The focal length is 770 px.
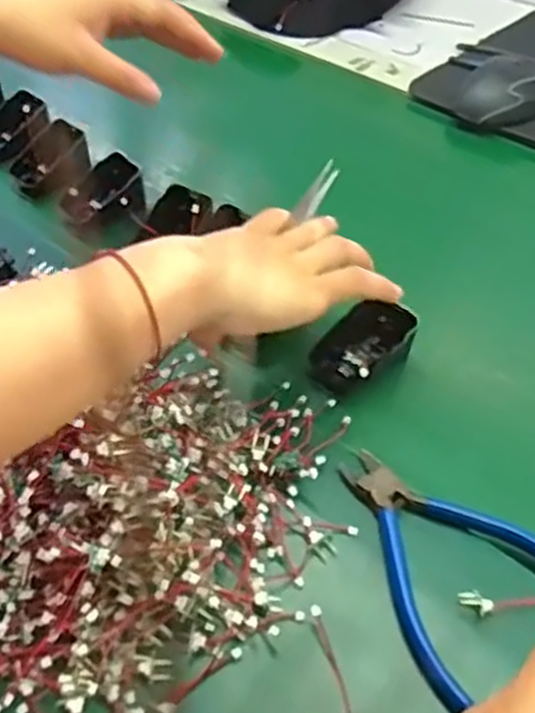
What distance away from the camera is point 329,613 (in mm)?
401

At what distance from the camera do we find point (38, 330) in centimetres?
32.2

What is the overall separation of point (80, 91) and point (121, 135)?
0.084 metres

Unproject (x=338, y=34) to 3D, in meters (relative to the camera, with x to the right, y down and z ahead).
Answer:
(0.082, -0.375, 0.882)

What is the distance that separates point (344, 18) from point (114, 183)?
17.13 inches

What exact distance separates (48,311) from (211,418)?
0.154m

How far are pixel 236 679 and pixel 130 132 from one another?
0.883 metres

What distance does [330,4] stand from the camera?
0.901 meters

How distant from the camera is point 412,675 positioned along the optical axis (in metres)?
0.374

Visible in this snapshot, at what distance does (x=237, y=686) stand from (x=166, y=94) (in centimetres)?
88.5

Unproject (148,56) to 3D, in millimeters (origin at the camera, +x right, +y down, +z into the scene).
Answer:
(-166, -417, 1046)

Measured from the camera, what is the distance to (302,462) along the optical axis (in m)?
0.447

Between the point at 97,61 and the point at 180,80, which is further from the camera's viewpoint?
the point at 180,80

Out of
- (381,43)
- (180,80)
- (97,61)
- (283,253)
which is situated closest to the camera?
(283,253)

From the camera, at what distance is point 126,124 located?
1090 mm

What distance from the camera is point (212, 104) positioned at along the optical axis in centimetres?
109.0

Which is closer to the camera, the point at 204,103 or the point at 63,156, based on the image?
the point at 63,156

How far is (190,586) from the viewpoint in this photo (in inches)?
15.27

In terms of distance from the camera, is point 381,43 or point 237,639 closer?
point 237,639

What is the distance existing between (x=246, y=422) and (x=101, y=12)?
0.289 m

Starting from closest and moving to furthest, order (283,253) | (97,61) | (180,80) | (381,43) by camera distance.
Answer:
(283,253) < (97,61) < (381,43) < (180,80)

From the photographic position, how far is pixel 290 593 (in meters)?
0.410

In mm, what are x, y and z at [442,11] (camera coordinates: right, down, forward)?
(214, -423, 932)
